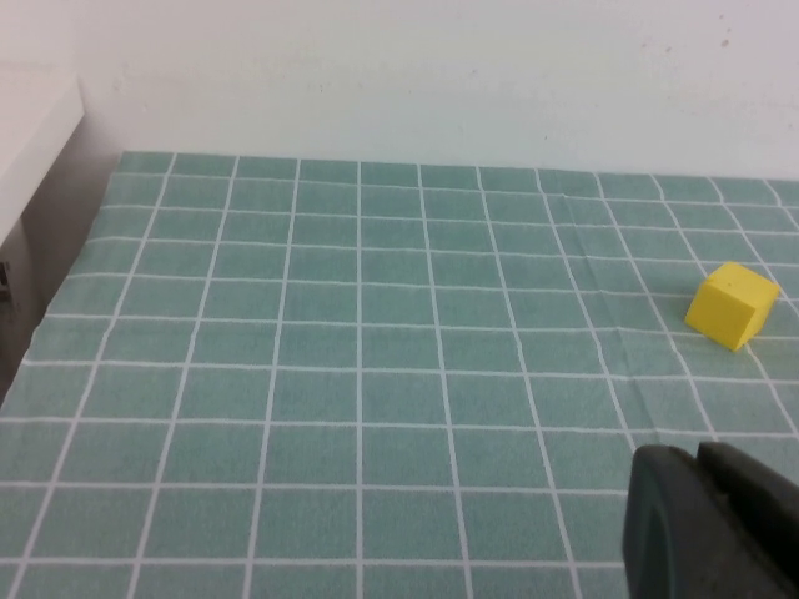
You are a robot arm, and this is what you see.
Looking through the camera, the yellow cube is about 18 inches away.
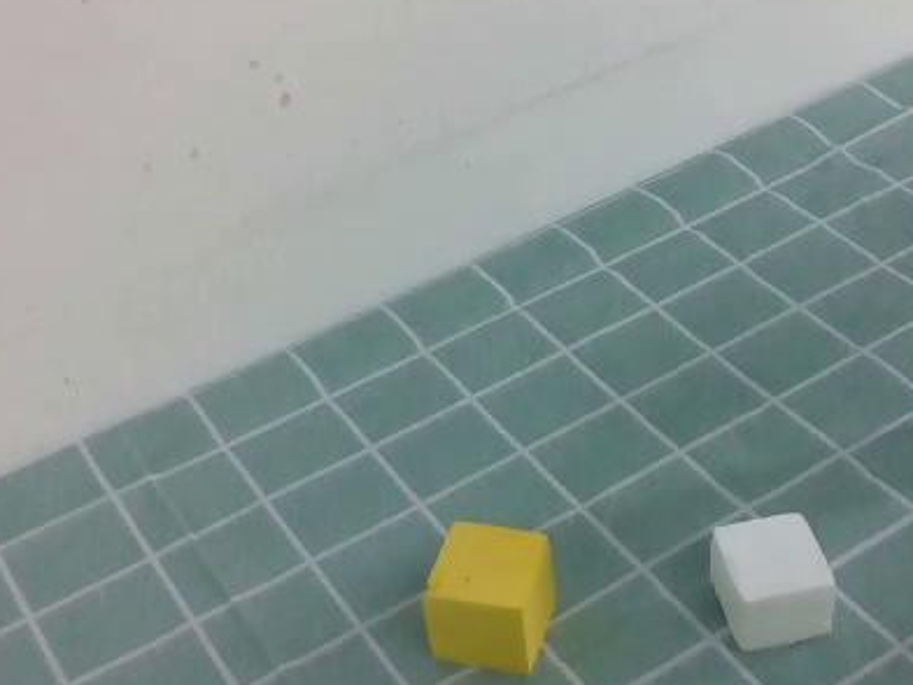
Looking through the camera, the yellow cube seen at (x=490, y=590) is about 19 inches away.
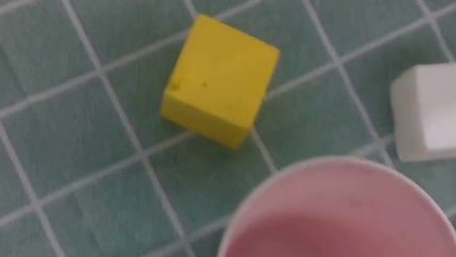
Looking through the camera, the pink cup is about 10 inches away.
